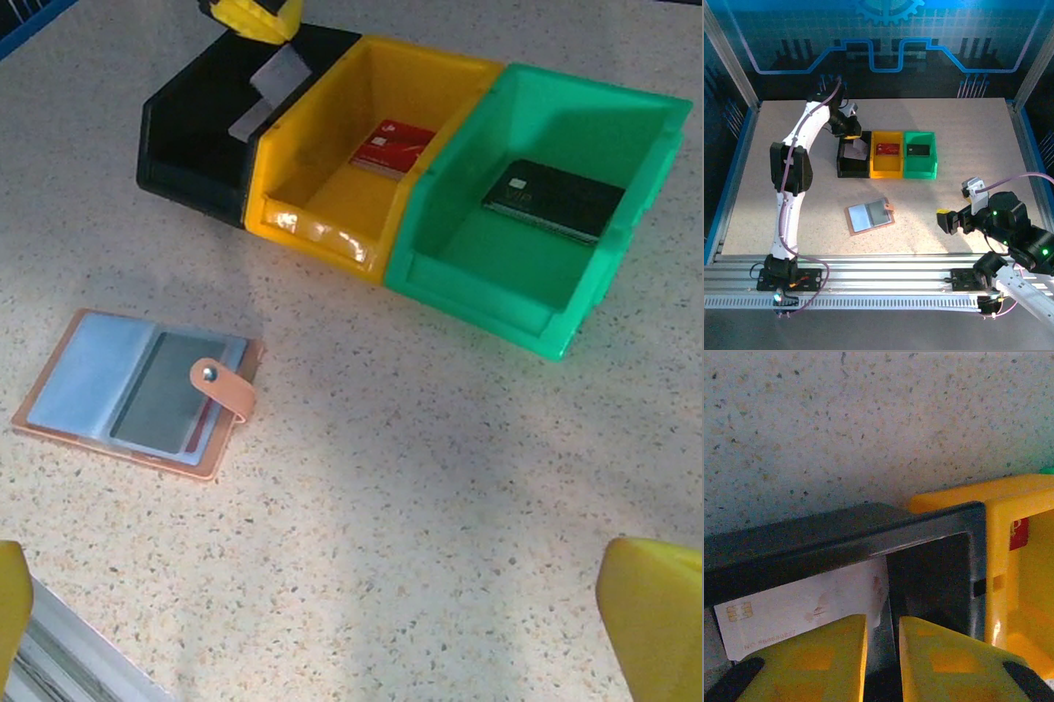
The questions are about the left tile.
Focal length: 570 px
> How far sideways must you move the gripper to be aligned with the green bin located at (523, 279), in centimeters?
14.9 cm right
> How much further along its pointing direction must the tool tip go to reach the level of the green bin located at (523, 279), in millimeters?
310 mm
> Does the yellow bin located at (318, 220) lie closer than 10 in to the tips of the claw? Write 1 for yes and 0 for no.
0
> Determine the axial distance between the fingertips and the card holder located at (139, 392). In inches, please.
10.7 in
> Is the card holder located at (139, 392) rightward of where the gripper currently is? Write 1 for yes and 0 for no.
0
